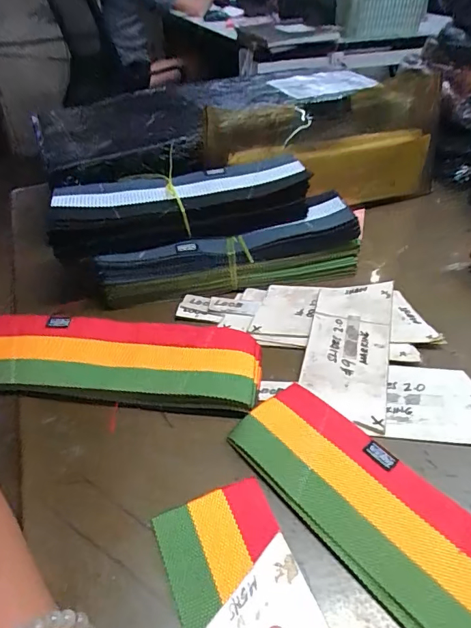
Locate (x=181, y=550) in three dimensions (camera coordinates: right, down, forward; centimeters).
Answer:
(-3.6, 15.8, 29.6)

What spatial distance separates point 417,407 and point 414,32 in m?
1.63

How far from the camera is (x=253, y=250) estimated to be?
48.2cm

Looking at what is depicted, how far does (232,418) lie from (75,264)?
0.751ft

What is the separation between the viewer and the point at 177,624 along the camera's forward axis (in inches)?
10.43

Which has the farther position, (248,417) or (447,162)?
(447,162)

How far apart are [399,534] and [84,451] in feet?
0.79

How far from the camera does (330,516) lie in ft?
0.99

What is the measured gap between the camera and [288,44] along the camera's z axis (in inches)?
56.90

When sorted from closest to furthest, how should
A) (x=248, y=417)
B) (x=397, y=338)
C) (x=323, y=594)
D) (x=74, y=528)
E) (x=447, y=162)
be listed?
1. (x=323, y=594)
2. (x=74, y=528)
3. (x=248, y=417)
4. (x=397, y=338)
5. (x=447, y=162)

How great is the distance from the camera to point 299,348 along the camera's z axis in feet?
1.41

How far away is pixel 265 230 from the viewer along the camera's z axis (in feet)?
1.57

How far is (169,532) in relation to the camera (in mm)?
305

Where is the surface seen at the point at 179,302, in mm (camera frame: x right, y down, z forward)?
(-60, -13, 477)

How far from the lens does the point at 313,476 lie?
1.061ft

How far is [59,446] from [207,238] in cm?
24.6

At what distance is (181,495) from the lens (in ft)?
1.07

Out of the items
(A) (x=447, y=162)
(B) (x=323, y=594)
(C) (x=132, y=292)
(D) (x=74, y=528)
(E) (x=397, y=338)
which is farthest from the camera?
(A) (x=447, y=162)

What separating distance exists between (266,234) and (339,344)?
0.473ft

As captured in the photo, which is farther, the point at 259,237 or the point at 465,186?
the point at 465,186

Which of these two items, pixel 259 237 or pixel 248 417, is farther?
pixel 259 237

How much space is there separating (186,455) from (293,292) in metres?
0.22

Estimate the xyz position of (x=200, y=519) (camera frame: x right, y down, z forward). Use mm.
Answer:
(-24, 142, 308)
